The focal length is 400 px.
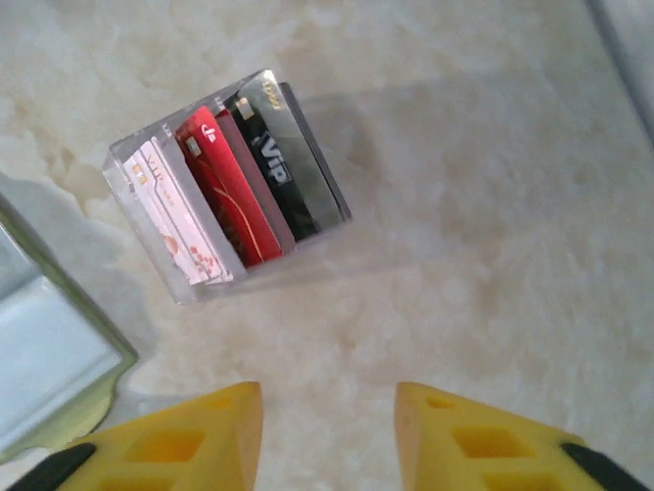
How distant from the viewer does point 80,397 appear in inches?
10.51

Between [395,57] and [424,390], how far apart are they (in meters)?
0.29

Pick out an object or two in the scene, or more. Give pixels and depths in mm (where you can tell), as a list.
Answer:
- clear tray (133, 169)
- red card (230, 199): 233 mm
- holder (46, 353): 260 mm
- black VIP card (281, 174): 236 mm

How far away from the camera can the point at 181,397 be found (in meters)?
0.28

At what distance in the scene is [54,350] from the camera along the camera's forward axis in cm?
26.1

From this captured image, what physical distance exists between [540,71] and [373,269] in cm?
22.7

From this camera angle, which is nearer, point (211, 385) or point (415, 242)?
point (211, 385)

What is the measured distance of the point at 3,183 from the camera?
0.25m

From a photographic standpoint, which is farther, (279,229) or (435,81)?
(435,81)

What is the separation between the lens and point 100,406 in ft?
0.89

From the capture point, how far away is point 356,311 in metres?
0.31

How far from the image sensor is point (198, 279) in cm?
25.1

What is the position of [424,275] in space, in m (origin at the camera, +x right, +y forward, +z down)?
(0.079, 0.327, 0.021)

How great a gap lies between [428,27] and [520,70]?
9.1 centimetres

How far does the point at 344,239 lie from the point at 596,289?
0.829 feet

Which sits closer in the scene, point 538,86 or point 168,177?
point 168,177

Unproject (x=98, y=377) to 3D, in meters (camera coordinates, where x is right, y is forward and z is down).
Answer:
(-0.154, 0.269, 0.086)

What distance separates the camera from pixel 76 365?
0.27m
